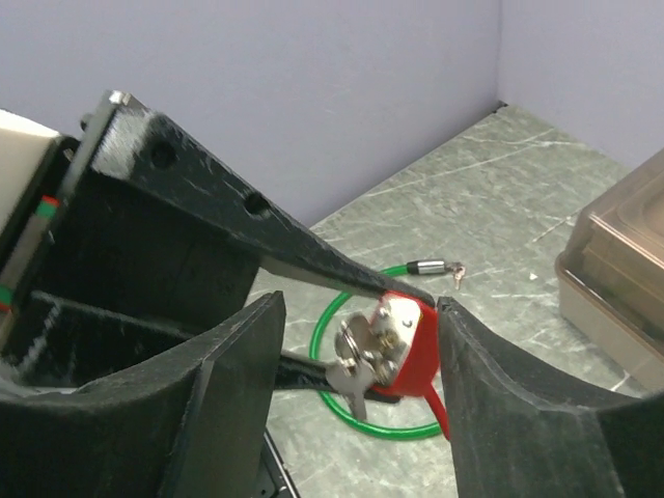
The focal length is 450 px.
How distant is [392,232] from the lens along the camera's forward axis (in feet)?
2.513

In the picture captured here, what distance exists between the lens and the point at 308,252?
15.5 cm

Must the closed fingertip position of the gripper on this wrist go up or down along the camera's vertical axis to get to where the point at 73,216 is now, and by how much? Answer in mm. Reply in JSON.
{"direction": "up", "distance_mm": 26}

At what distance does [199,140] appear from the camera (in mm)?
656

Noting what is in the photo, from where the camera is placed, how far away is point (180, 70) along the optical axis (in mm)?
588

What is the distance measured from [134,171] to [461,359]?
0.312 ft

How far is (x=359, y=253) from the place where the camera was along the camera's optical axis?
2.490 feet

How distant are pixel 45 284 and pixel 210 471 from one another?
6.7cm

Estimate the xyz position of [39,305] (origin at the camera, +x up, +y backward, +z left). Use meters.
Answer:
(-0.014, -0.116, 0.071)

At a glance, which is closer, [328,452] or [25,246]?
[25,246]

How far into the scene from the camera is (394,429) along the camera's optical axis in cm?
57.0

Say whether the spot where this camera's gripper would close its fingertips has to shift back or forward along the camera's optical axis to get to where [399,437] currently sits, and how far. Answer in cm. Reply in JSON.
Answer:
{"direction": "forward", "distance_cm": 40.9}

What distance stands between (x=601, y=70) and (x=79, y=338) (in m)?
0.790

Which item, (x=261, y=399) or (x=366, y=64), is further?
(x=366, y=64)

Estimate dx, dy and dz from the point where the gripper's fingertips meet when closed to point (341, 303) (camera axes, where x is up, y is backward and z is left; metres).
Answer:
(-0.067, -0.555, -0.009)

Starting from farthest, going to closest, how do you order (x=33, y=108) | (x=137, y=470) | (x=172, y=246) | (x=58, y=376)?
1. (x=33, y=108)
2. (x=172, y=246)
3. (x=58, y=376)
4. (x=137, y=470)

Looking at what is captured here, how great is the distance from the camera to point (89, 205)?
12.6 centimetres

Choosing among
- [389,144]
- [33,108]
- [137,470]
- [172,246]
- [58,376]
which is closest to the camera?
[137,470]

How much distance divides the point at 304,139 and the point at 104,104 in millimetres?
627

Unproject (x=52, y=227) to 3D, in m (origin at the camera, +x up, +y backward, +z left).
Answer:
(0.005, -0.120, 0.070)

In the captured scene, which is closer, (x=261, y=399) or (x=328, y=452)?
(x=261, y=399)

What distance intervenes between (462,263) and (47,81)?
585 mm

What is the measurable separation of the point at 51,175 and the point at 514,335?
0.591 meters

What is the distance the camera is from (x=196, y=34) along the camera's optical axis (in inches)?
22.56

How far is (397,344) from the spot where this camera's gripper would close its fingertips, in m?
0.020

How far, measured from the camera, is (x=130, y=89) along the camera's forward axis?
574 mm

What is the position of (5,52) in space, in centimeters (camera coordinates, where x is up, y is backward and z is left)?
(20.5, -49.8, 33.8)
